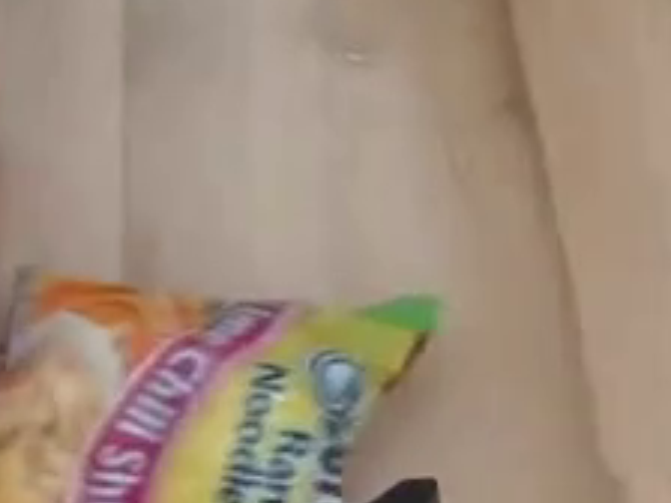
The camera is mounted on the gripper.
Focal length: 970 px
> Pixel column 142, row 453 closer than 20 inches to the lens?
Yes
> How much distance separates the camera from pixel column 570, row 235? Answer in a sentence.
The distance between the camera and pixel column 570, row 235 comes out to 12.7 inches.
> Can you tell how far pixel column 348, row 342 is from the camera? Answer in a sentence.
The depth at pixel column 348, row 342 is 10.7 inches.
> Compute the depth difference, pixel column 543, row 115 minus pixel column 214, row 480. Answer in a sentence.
The depth gap between pixel column 214, row 480 and the farther pixel column 543, row 115 is 4.3 inches.
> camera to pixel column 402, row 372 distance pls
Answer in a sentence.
Seen from the camera, pixel column 402, row 372 lies at a depth of 11.0 inches.
